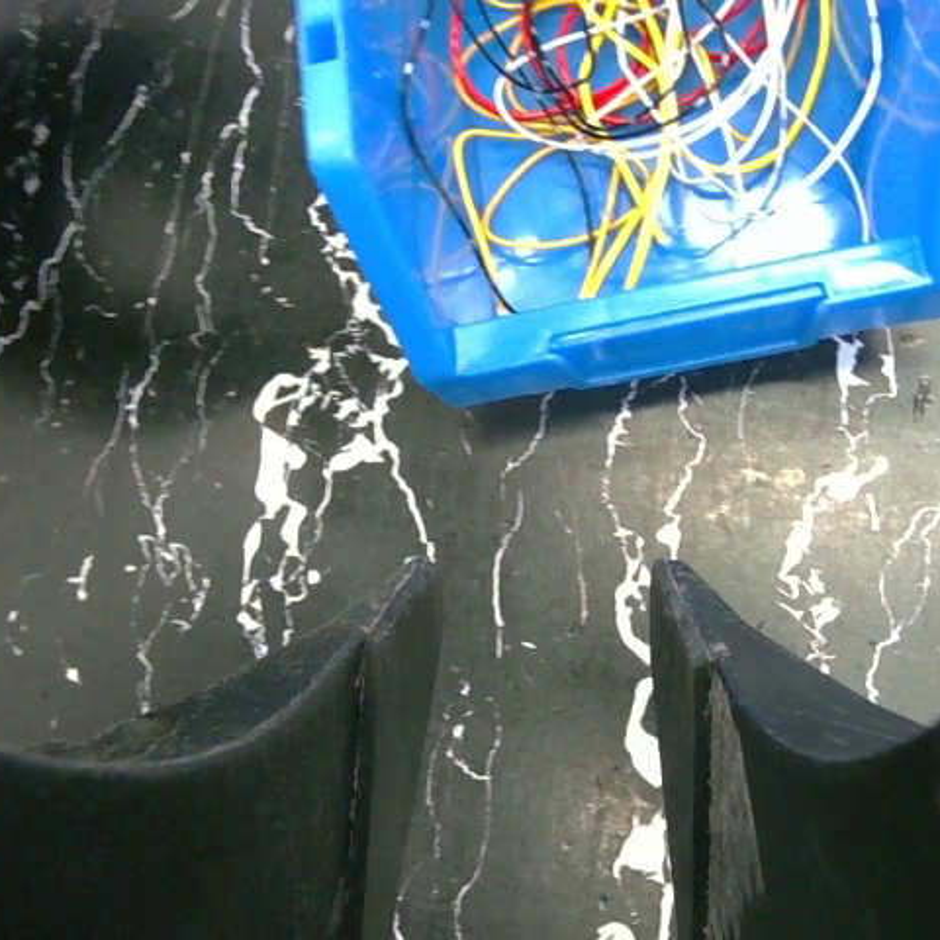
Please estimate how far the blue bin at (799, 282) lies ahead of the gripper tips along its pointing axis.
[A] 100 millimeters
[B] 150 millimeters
A
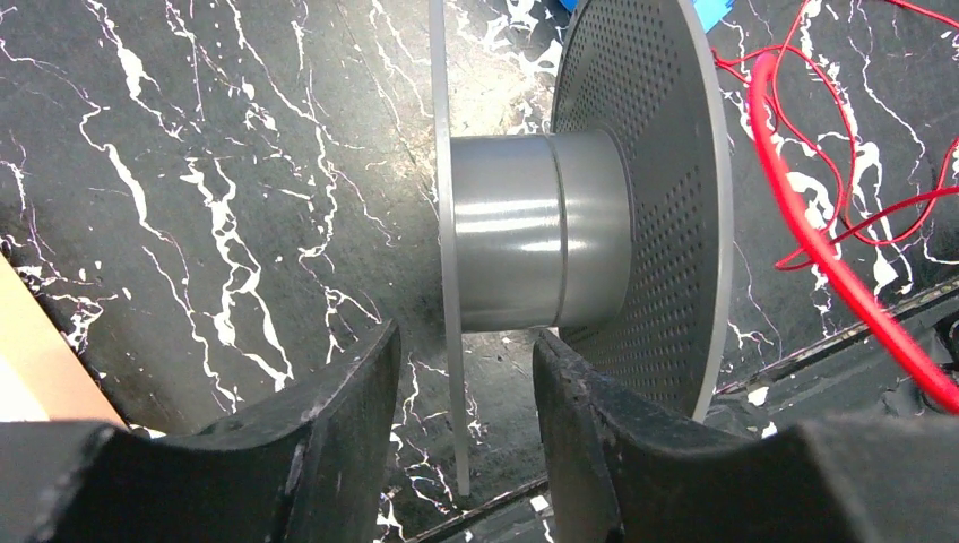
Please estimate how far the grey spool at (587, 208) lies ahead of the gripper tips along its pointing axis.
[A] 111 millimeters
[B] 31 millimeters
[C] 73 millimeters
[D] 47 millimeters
B
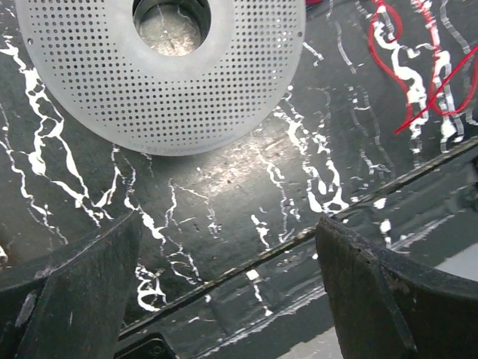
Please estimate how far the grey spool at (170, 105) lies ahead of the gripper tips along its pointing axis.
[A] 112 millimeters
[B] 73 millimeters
A
